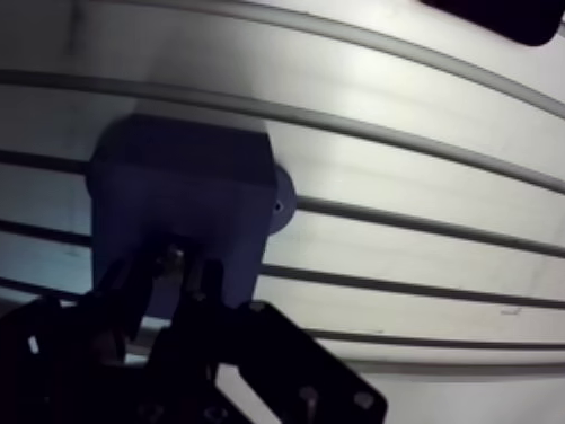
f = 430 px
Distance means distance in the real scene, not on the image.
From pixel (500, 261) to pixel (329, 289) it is 13.0 centimeters.
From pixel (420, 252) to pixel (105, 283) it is 20.3 centimeters.
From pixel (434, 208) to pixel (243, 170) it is 14.2 centimeters.
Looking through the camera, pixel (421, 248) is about 27.5 centimeters away.
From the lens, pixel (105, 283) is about 14.6 centimeters away.
